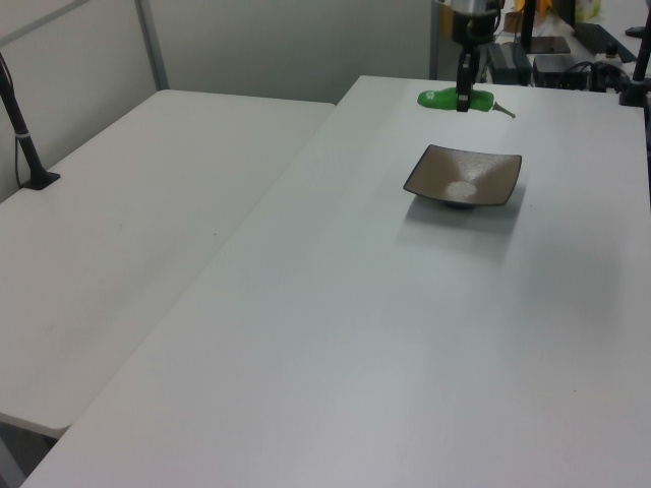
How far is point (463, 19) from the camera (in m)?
1.089
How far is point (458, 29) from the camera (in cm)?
110.5
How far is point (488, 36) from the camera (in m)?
1.102
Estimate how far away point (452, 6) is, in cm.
109.6
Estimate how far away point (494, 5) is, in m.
1.057
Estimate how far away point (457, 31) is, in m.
1.108
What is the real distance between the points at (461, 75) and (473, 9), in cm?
11.2
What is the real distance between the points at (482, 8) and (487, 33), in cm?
4.9
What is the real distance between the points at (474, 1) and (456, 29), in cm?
6.4
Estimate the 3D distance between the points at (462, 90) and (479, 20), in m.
0.124
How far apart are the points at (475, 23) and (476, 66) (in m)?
0.080
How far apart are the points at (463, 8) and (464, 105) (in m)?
0.178
